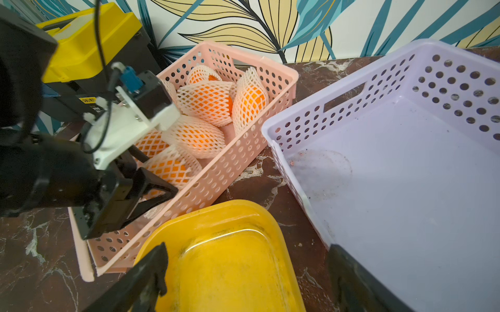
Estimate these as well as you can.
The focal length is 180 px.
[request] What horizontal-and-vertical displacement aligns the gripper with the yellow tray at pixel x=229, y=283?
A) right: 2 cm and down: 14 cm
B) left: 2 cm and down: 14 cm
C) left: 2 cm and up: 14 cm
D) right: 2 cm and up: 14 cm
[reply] B
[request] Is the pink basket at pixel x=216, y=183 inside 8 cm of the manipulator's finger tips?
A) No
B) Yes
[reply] A
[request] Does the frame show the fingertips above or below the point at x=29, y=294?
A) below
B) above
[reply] B
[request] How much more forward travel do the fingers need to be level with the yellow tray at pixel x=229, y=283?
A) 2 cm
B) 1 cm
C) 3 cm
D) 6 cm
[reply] D
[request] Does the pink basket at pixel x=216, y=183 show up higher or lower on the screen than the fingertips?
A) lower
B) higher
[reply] B
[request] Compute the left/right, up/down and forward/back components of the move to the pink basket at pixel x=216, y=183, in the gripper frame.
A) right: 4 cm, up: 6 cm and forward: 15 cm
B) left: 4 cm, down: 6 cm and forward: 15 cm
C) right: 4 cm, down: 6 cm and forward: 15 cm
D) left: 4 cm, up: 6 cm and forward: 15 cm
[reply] B
